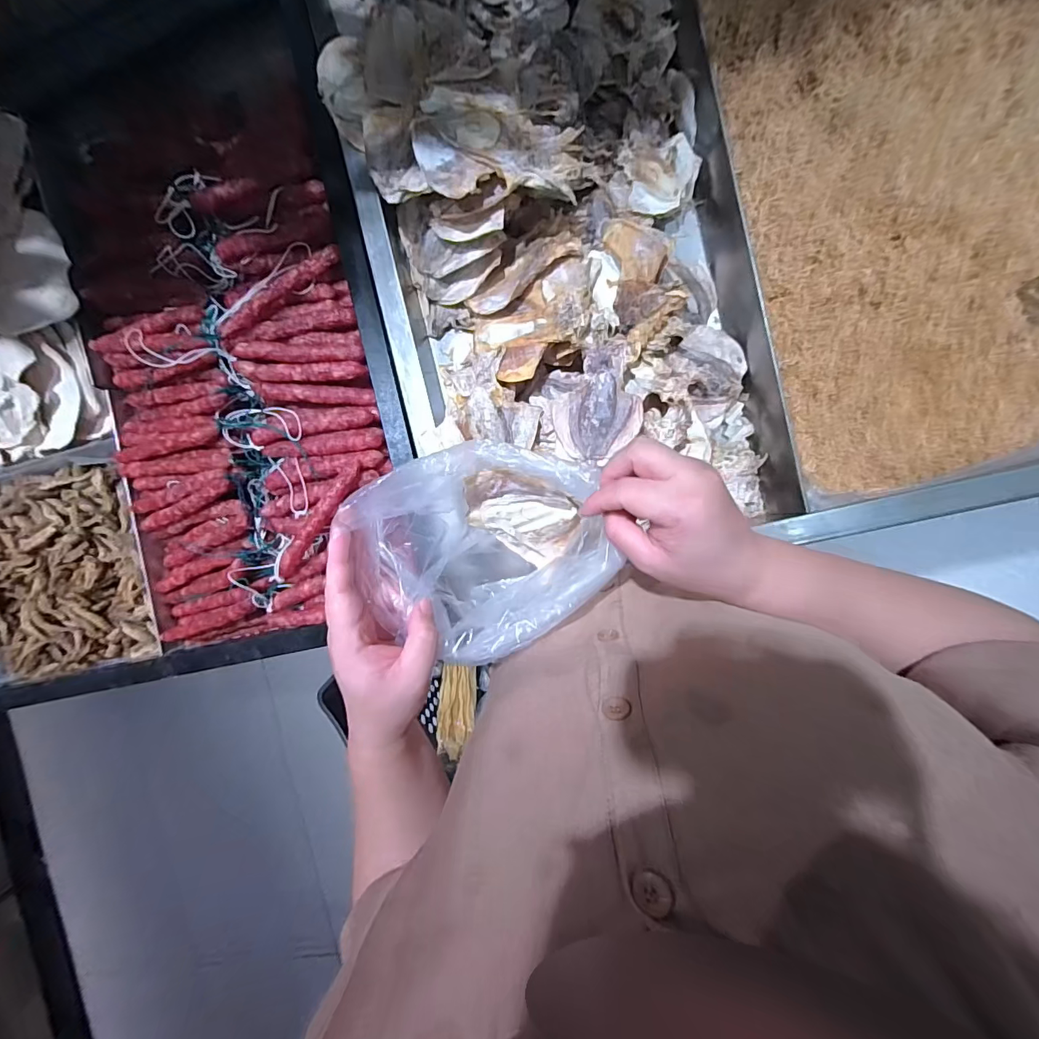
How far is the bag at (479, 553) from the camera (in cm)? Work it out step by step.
Endpoints: (354, 564), (598, 471)
True size ≈ 21.4 cm
Size in the image = √((598 − 354)² + (564 − 471)²) = 261 px
Focal length ≈ 440 px
Distance from the camera = focal length × true size ÷ size in the image = 440 × 21.4 ÷ 261 = 36.1 cm
